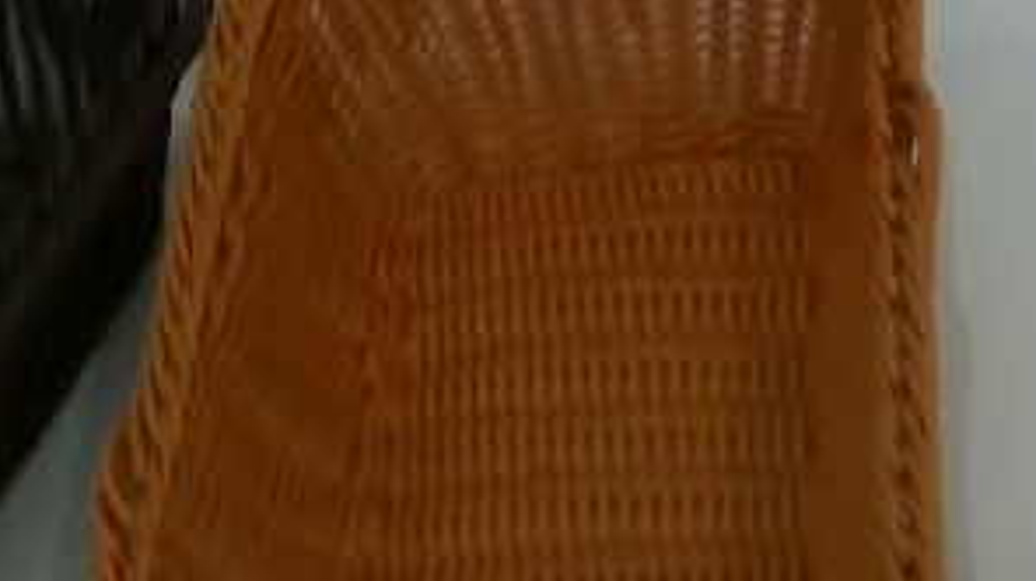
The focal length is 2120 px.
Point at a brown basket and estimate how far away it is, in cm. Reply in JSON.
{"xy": [516, 509], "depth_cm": 58.9}
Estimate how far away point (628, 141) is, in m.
0.65
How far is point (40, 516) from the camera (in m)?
0.63
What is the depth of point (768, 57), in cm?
62.5
